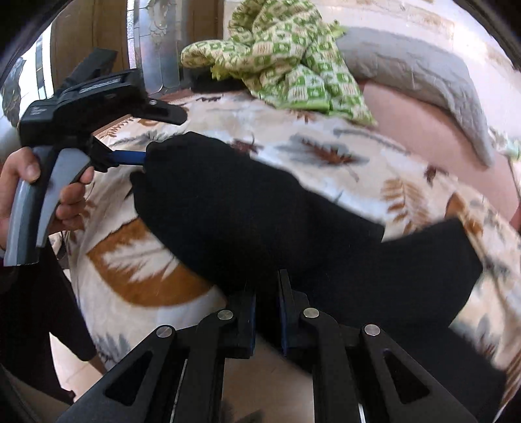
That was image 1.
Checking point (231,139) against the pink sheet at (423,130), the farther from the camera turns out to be the pink sheet at (423,130).
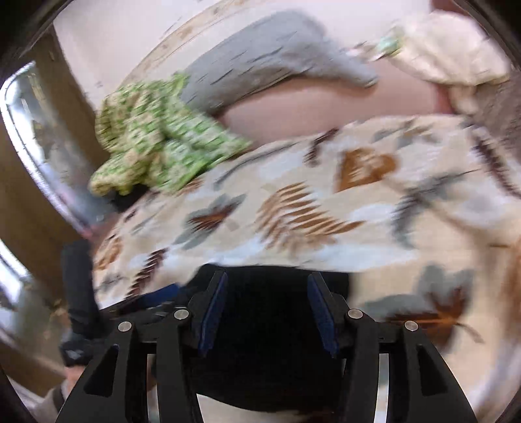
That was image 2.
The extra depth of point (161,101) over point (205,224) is 12 cm.
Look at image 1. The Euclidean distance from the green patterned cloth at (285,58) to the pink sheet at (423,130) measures 42 cm.
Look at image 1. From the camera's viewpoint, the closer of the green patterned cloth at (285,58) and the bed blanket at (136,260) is the bed blanket.
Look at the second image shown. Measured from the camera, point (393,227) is 22 cm away.
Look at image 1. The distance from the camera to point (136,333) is 12 cm.
